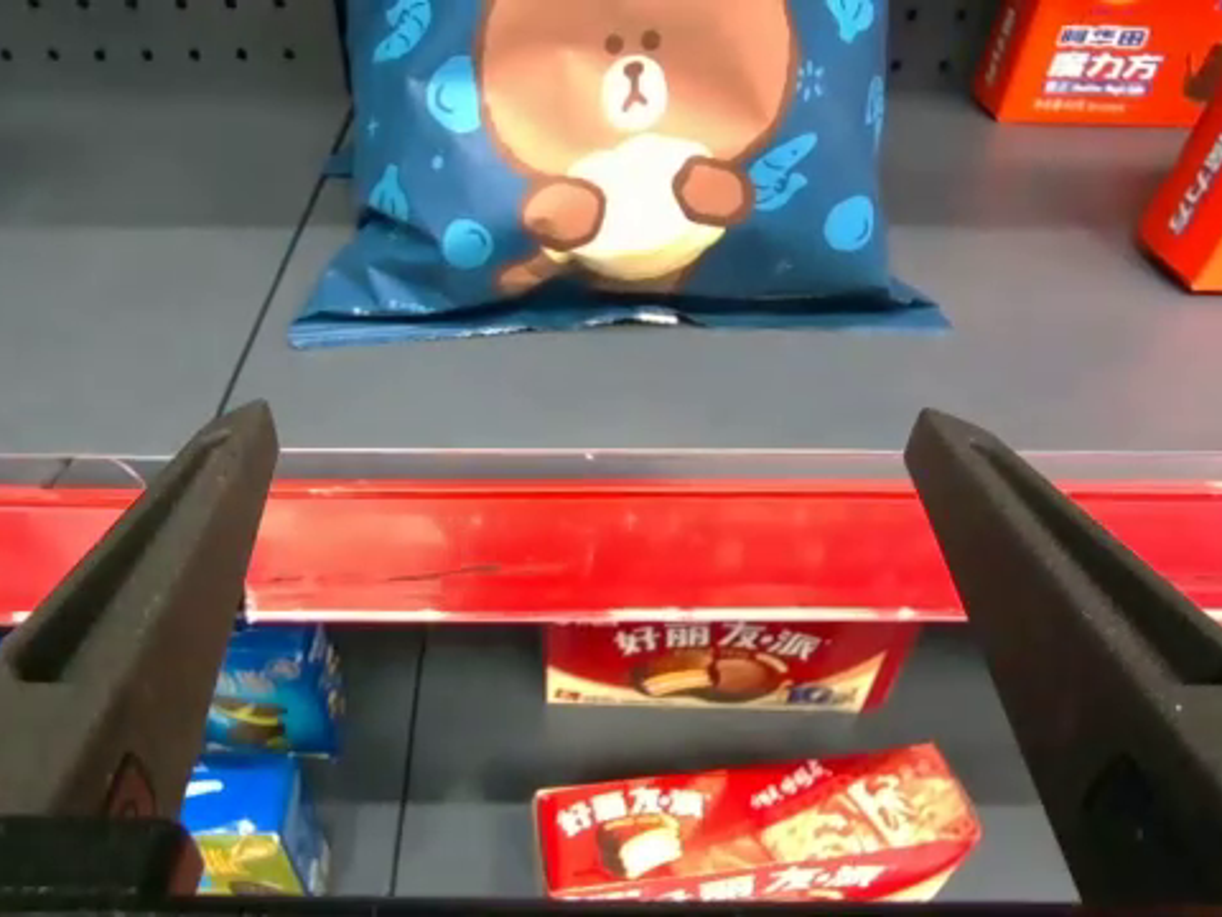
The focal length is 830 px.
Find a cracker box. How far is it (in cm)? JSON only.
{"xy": [838, 829], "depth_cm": 44.6}
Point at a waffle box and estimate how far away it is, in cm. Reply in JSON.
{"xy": [772, 666], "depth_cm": 58.1}
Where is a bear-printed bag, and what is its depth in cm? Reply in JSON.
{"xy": [619, 149], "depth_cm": 22.9}
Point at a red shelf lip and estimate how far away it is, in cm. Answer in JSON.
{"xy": [765, 548], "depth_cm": 22.5}
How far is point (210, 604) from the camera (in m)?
0.100
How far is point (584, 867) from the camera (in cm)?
44.0
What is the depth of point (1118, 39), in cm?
39.5
